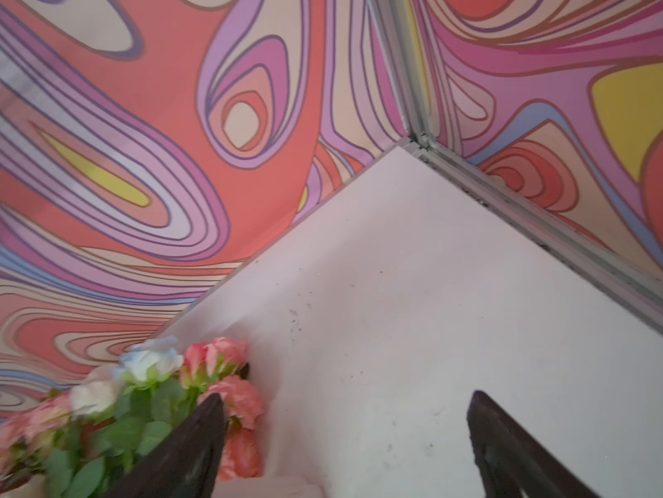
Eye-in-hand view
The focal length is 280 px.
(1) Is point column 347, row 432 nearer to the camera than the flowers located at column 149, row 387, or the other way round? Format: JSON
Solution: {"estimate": "point column 347, row 432"}
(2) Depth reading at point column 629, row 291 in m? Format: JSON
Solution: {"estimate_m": 0.263}
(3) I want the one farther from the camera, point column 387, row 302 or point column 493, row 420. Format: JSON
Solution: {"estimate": "point column 387, row 302"}
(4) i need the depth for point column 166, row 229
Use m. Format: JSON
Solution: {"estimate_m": 0.491}
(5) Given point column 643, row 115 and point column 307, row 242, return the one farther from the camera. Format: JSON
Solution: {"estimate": "point column 307, row 242"}
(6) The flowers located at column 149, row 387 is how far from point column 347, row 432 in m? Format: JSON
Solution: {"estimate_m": 0.282}
